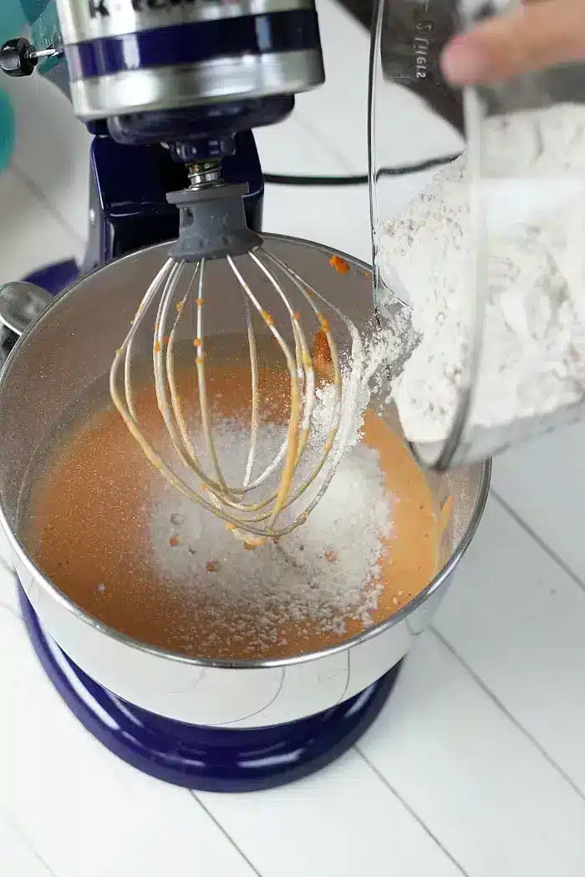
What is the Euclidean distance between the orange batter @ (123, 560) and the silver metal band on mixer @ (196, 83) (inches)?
11.2 inches
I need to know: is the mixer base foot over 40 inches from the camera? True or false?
false
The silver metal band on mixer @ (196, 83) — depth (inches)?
16.8 inches
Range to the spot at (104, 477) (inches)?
26.0 inches
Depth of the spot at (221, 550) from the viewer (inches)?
25.3 inches
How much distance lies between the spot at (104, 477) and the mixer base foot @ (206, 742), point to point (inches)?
5.9 inches
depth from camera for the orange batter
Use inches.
25.1 inches
